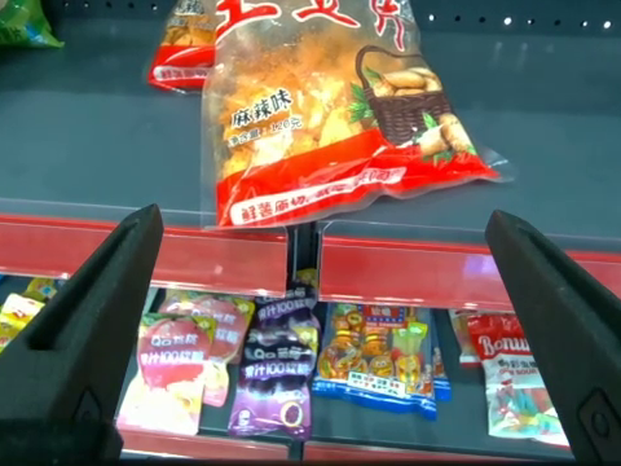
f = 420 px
Along the camera's viewing axis, the point at x=445, y=231 is 9.7 inches out.
Depth comparison of the red rail at x=39, y=242 and the point at x=510, y=386: the farther is the point at x=510, y=386.
The estimated depth of the point at x=148, y=425 from the camera is 20.3 inches.
The Euclidean distance from the point at x=184, y=229 to the red rail at x=39, y=242 measures 4.1 inches.
In this photo, of the point at x=184, y=229 and the point at x=522, y=53, the more distant one is the point at x=522, y=53.
The distance between the lens and the point at x=49, y=403 is 2.5 inches.
